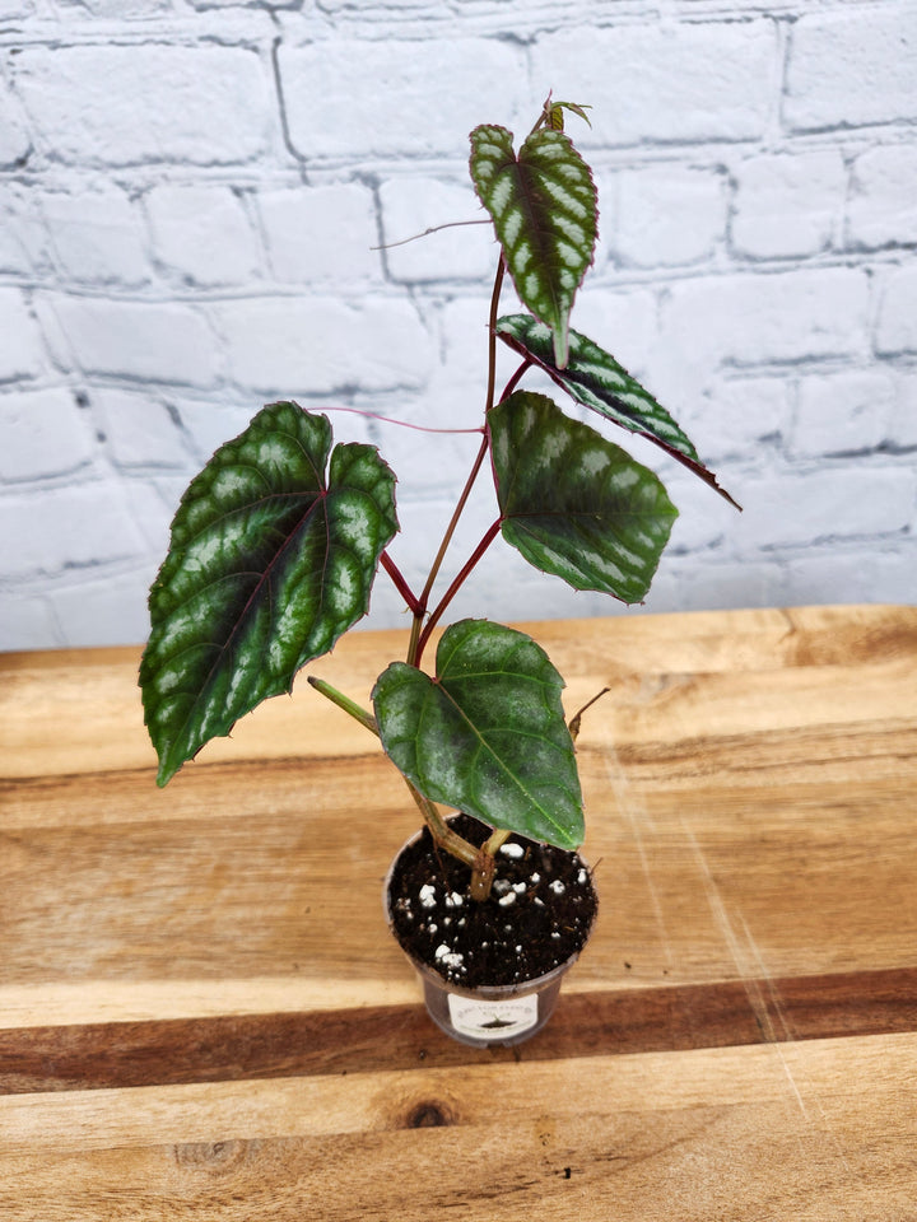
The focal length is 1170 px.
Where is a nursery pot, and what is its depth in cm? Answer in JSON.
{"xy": [447, 969], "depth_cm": 36.9}
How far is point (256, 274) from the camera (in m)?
0.545
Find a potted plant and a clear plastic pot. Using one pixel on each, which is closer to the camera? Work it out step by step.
Potted plant: pixel (484, 676), depth: about 30.6 cm
Clear plastic pot: pixel (487, 1002), depth: about 36.5 cm
Depths: 30.6 < 36.5
Answer: potted plant
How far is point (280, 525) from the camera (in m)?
0.304
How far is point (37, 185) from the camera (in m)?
0.522
